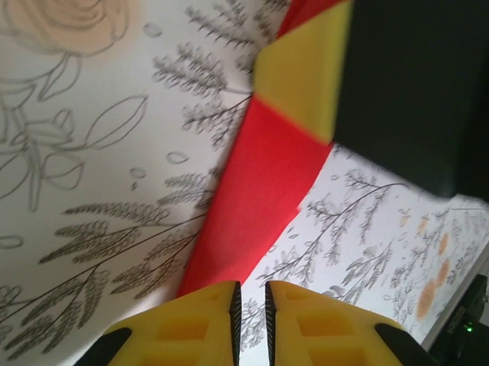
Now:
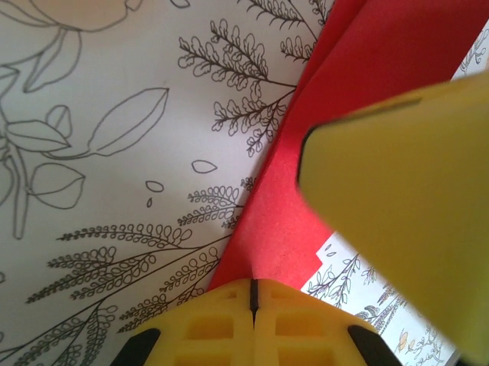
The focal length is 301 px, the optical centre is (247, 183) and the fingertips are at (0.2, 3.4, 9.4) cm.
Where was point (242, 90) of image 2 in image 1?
[205, 98]
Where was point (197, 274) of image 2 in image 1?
[175, 247]
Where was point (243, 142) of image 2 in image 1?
[208, 139]
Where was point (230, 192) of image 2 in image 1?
[199, 179]
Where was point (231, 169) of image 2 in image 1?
[200, 160]
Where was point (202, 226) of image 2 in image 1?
[177, 207]
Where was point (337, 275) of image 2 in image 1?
[301, 255]
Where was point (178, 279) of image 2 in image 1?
[159, 251]
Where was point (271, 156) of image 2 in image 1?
[233, 150]
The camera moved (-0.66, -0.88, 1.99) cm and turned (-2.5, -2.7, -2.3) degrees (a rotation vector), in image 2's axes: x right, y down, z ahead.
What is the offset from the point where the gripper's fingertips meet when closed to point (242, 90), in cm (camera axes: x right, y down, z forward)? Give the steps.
Match in image 1: (205, 98)
Lens distortion: small, but the point shifts too little to triangulate reliably
Estimated depth ≈ 7.7 cm
Right of the camera = (x - centre x) × depth / focal length = (242 - 247) × 7.7 / 301 = -0.1 cm
Down from the camera = (y - centre y) × depth / focal length = (90 - 183) × 7.7 / 301 = -2.4 cm
From the fingertips = (right, down, depth) - fingertips = (-0.1, -2.4, 7.7) - (0.2, 3.4, 9.4) = (-0.3, -5.8, -1.7) cm
Would closing now pinch that exact spot? no
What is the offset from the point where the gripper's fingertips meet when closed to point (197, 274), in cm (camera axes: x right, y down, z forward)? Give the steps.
Match in image 1: (175, 247)
Lens distortion: small
Corrected for the turn = (175, 247) rotated by (2.5, 2.7, 2.3) degrees = (188, 230)
Disparity in y = 230 - 274 = -44 px
Pixels from centre = 230 - 183 = 47 px
Depth = (focal length × move down - pixels from centre × move ahead) / disparity = (301 × (-0.88) - 47 × 1.99) / (-44) = (-264.88 - 93.53) / (-44) = -358.41 / (-44) = 8.1 cm
Right of the camera = (x - centre x) × depth / focal length = (197 - 247) × 8.1 / 301 = -1.3 cm
Down from the camera = (y - centre y) × depth / focal length = (274 - 183) × 8.1 / 301 = 2.4 cm
From the fingertips = (right, down, depth) - fingertips = (-1.3, 2.4, 8.1) - (0.2, 3.4, 9.4) = (-1.5, -1.0, -1.3) cm
Would closing now pinch that exact spot? maybe
